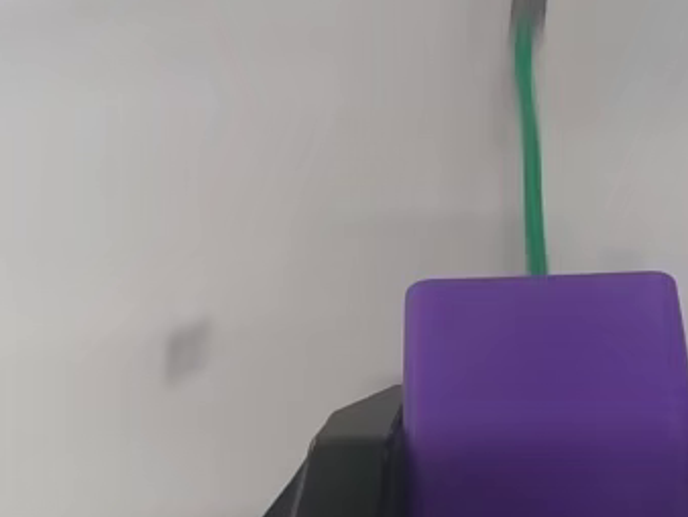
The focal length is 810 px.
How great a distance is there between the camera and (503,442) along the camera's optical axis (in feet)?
0.250

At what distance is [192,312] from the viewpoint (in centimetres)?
12.3

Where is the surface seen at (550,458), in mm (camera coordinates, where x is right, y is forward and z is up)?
(20, 74, -19)

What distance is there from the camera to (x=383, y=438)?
0.077 metres

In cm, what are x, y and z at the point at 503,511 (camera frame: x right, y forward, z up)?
(1.5, 7.3, -2.4)

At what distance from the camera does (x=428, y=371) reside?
0.271ft

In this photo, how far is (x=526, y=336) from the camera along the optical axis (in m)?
0.082

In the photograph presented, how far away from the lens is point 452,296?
3.45 inches

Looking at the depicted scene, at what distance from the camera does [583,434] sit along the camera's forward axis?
0.075 meters

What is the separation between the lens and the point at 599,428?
7.5cm

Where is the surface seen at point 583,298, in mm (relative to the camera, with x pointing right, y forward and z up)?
(26, 84, -4)

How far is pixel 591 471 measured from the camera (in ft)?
0.239
